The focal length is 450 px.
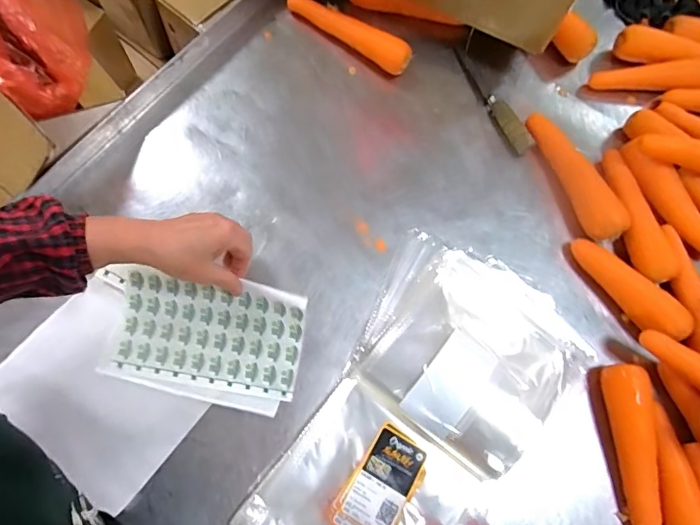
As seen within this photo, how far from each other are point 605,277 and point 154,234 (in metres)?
0.543

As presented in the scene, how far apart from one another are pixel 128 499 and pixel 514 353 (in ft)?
1.482

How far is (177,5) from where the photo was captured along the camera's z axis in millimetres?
888

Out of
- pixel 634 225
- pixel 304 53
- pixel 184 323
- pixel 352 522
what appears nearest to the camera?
pixel 352 522

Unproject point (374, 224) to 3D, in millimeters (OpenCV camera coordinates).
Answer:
(33, -51, 609)

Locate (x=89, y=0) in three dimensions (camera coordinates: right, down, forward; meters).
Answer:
(-0.467, -0.469, 0.810)

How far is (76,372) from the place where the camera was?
20.06 inches

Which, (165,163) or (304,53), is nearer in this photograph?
(165,163)

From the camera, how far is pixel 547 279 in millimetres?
604

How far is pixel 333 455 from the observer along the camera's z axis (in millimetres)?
494

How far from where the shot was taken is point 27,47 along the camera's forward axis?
581mm

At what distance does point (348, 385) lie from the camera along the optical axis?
52.2 cm

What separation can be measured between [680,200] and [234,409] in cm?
63.1

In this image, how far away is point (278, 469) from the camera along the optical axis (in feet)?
1.601

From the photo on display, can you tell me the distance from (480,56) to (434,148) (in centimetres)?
16.5

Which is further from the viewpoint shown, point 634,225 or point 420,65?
point 420,65

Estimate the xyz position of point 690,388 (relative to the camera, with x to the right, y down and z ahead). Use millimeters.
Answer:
(403, 149, 536)

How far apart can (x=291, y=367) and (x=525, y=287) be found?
0.321 m

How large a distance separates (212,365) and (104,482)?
0.517 ft

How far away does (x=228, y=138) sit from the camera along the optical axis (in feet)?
2.029

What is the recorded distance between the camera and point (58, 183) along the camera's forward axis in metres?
0.555

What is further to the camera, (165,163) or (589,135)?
(589,135)

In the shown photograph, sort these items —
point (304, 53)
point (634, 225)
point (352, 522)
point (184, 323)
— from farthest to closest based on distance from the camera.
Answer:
point (304, 53) → point (634, 225) → point (184, 323) → point (352, 522)
